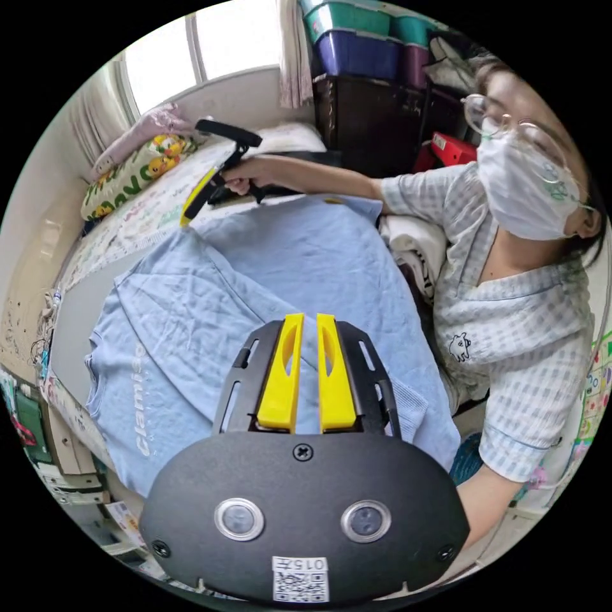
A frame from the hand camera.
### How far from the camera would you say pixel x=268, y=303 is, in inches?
12.3

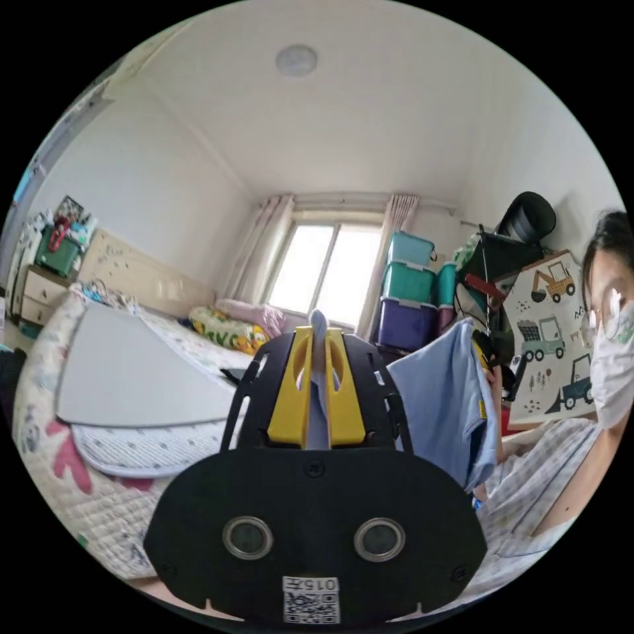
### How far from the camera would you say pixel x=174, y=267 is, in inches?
100.5

